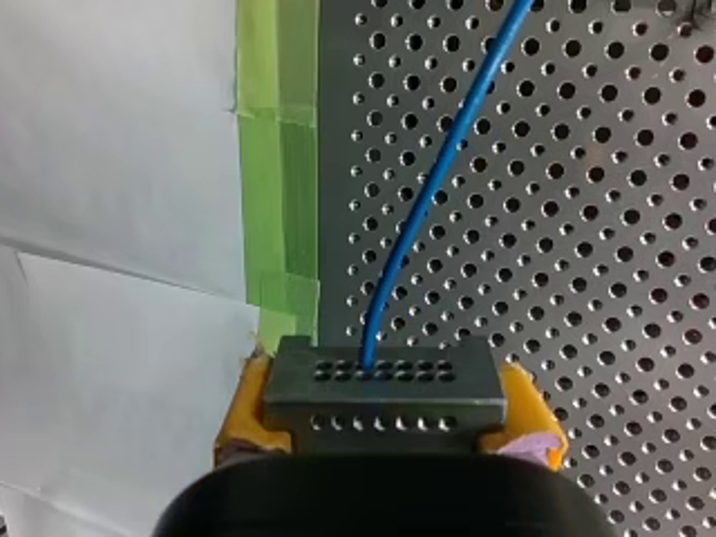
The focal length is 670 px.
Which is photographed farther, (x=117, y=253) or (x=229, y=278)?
(x=117, y=253)

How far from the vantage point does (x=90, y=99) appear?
1.438 feet

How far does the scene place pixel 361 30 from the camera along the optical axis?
365 mm

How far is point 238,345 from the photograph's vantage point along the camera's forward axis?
1.489 ft

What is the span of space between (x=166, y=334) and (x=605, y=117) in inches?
12.44

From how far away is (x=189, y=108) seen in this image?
0.41m

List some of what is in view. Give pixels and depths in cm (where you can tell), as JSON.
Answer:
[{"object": "grey connector", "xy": [385, 381]}, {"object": "green tape", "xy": [280, 135], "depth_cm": 39.7}]

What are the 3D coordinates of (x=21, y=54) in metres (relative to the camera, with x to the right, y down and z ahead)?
(-0.218, -0.138, 0.448)

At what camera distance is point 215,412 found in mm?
480

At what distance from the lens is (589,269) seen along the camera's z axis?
36.0cm

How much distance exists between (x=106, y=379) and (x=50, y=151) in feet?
0.56

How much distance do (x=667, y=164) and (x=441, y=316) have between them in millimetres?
146

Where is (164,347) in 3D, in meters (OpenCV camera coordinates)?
(-0.137, 0.056, 0.479)

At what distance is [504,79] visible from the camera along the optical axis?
0.35 metres

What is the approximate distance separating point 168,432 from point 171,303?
0.11 m

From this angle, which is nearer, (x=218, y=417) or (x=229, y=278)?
(x=229, y=278)

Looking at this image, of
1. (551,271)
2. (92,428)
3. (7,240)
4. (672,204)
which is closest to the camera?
(672,204)

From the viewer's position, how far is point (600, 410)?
0.38 metres
